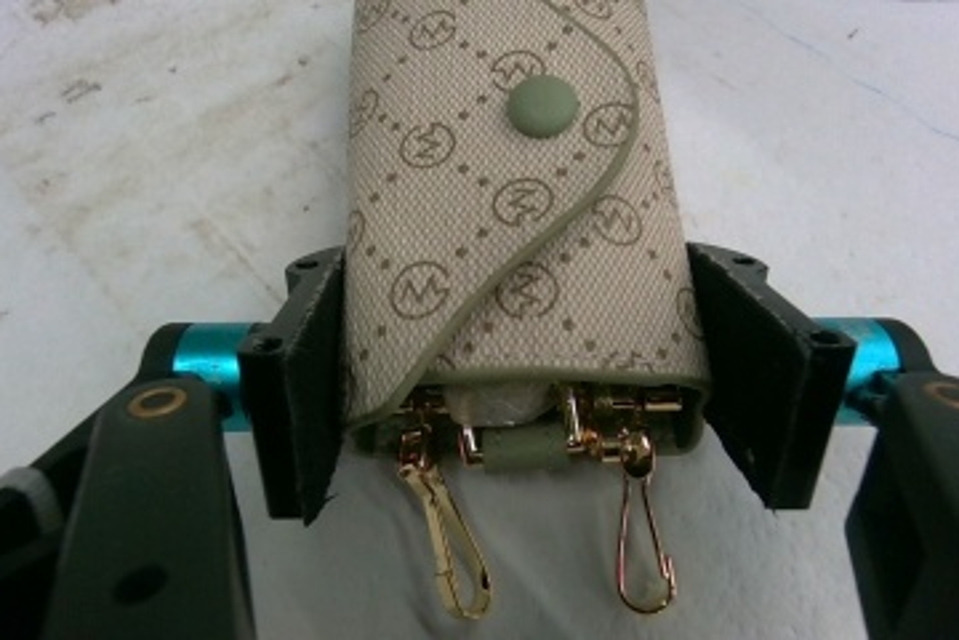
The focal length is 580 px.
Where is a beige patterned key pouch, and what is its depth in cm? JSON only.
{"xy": [523, 337], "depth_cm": 7.5}
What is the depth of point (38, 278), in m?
0.11
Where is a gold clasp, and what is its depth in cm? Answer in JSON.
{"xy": [638, 449], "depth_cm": 8.3}
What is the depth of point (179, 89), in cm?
13.1
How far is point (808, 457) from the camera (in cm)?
7.2
